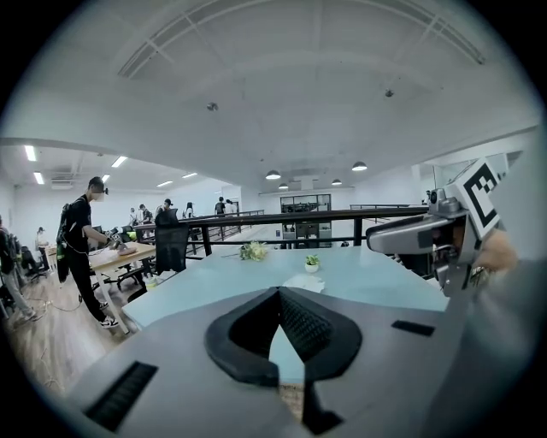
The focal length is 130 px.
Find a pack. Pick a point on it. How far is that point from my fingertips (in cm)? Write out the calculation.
Where the fingertips would meet: at (284, 280), depth: about 11.0 cm
Pack: at (305, 283), depth: about 43.9 cm
Ahead = object depth - fingertip depth = 43.9 - 11.0 = 32.9 cm
Right of the fingertips: about 10.0 cm
Down from the fingertips: about 17.4 cm
Distance = sqrt(ahead^2 + right^2 + down^2) = sqrt(32.9^2 + 10.0^2 + 17.4^2) = 38.5 cm
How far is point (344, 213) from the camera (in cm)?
93.7
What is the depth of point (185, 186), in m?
4.866
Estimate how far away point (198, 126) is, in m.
2.285
